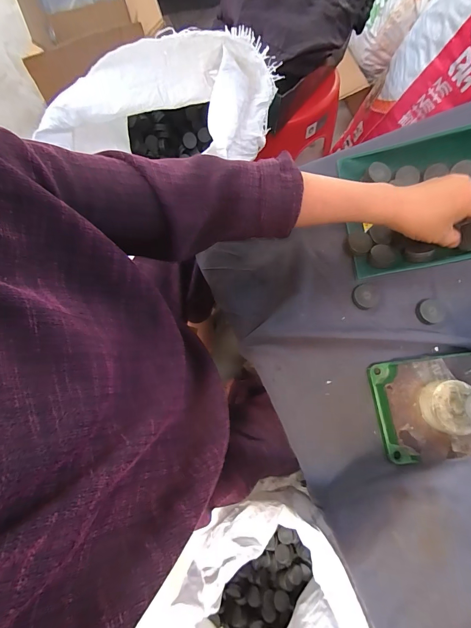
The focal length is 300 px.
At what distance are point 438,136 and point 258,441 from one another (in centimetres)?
47.9

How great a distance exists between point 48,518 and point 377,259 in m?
0.410

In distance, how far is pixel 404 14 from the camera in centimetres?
84.6

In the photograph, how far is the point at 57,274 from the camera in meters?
0.224

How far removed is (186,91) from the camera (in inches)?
19.32

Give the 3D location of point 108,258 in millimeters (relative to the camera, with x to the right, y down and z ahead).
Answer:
(-107, -47, 253)

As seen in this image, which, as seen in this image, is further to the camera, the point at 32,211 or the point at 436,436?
the point at 436,436

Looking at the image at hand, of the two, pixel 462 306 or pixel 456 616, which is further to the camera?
pixel 462 306

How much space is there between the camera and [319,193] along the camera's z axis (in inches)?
12.85

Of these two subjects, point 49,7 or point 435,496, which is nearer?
point 435,496

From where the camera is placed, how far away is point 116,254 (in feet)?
0.849

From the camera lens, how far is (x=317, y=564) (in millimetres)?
447

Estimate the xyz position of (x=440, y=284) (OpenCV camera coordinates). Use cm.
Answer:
(28.4, -4.0, 41.5)

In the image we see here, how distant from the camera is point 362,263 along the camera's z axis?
39.8 cm

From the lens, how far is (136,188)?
0.256m

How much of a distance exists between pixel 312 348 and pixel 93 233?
0.280 metres

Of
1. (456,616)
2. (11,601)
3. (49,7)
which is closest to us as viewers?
(11,601)

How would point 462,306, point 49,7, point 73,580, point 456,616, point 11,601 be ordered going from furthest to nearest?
point 49,7 → point 462,306 → point 456,616 → point 73,580 → point 11,601

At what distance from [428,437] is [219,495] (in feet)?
0.945

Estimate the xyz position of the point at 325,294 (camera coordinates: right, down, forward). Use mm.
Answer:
(122, -26, 408)

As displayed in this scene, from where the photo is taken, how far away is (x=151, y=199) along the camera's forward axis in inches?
10.32

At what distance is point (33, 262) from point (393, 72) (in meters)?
0.947

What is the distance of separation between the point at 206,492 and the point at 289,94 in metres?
0.754
